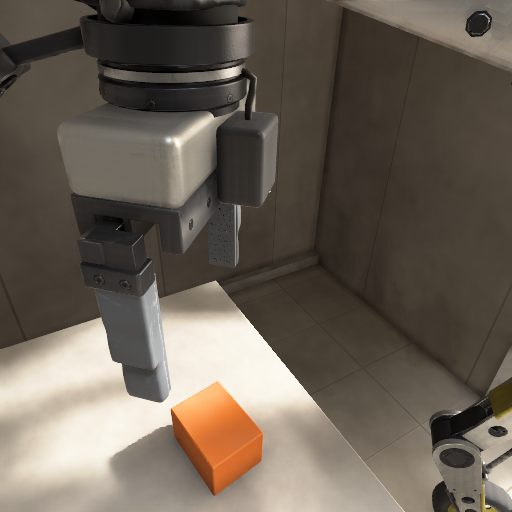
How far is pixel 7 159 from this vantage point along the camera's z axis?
1.339 m

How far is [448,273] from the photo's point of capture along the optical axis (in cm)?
157.9

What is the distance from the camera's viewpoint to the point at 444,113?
1.416 metres

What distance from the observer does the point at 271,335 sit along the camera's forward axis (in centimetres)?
185.4

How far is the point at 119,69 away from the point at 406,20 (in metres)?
0.102

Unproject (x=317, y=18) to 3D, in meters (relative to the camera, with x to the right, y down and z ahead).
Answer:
(0.246, -0.948, 1.649)

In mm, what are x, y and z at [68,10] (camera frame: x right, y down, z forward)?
(-558, -730, 1228)

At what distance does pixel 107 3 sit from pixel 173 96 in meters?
0.035

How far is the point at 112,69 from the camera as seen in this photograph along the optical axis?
0.516 ft

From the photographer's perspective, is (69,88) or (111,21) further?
(69,88)

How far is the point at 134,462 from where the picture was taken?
0.426m

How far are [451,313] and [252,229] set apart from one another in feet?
3.124

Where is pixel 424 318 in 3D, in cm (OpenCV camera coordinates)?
(71.3, 26.4, 174.6)

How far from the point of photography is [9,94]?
4.122 feet

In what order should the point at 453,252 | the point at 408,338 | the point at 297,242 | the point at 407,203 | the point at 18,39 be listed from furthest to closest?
the point at 297,242 → the point at 408,338 → the point at 407,203 → the point at 453,252 → the point at 18,39

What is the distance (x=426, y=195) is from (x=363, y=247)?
0.457 meters

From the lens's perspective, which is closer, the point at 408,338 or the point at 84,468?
the point at 84,468

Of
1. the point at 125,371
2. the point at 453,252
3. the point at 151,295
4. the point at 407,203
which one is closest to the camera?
the point at 151,295

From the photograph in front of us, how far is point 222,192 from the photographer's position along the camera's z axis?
189 millimetres

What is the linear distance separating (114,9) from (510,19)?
11.8 centimetres

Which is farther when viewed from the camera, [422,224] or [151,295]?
[422,224]

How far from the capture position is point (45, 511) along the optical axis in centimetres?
38.5

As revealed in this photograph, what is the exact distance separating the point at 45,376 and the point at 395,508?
423 mm
